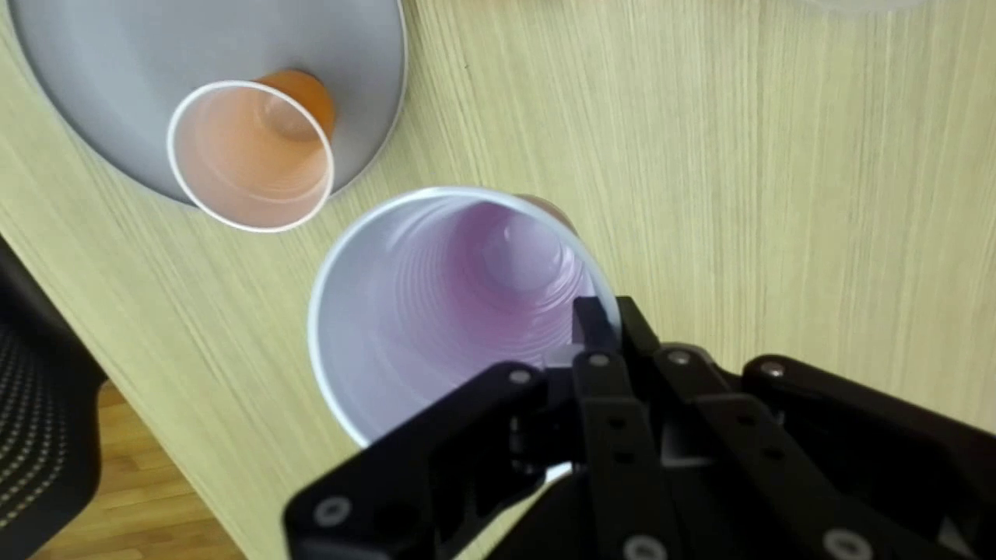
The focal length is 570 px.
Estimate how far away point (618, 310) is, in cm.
15.3
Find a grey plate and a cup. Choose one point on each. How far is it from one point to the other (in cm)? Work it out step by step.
Grey plate: pixel (122, 55), depth ≈ 41.4 cm
Cup: pixel (250, 127), depth ≈ 39.9 cm
Difference across the image ≈ 11.4 cm
Depth difference = 41.4 - 39.9 = 1.5 cm
Straight-line distance = sqrt(difference across the image^2 + depth difference^2) = sqrt(11.4^2 + 1.5^2) = 11.5 cm
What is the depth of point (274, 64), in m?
0.422
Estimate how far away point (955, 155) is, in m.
0.484
